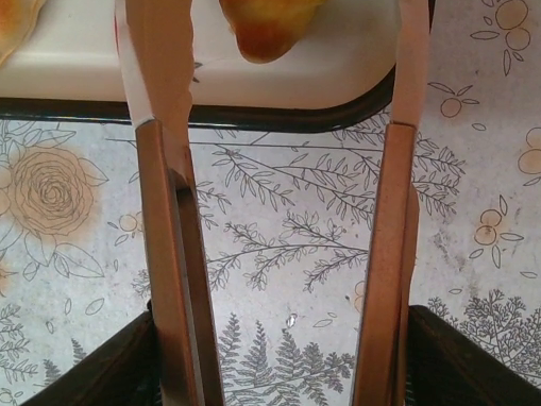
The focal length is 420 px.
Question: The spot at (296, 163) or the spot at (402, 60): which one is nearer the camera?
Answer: The spot at (402, 60).

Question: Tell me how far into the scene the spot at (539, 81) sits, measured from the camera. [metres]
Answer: Roughly 0.164 m.

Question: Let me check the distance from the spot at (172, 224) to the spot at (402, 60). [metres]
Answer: Roughly 0.064 m.

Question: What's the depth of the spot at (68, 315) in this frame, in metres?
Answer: Roughly 0.201 m.

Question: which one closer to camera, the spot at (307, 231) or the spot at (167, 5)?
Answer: The spot at (167, 5).

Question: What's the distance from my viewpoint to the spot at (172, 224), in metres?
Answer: Roughly 0.090 m.

